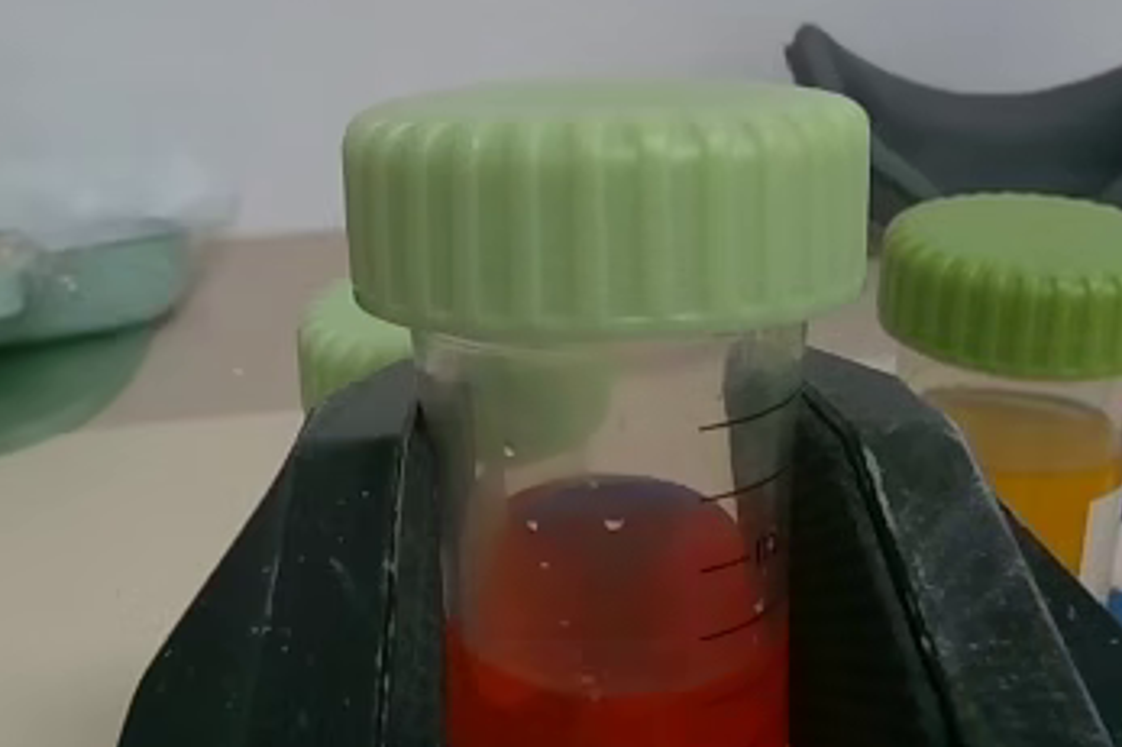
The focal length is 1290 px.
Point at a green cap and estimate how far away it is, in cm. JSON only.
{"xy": [1020, 286], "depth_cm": 13.8}
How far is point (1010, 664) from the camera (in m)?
0.06
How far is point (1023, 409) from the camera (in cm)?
14.1
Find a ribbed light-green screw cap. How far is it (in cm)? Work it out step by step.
Location: (518, 211)
Endpoints: (348, 218), (866, 203)
Apparent size = √((866 − 348)² + (218 − 203)²) = 518 px
True size ≈ 3.1 cm
Depth = focal length × true size / apparent size = 1290 × 3.1 / 518 = 7.7 cm
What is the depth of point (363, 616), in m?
0.07
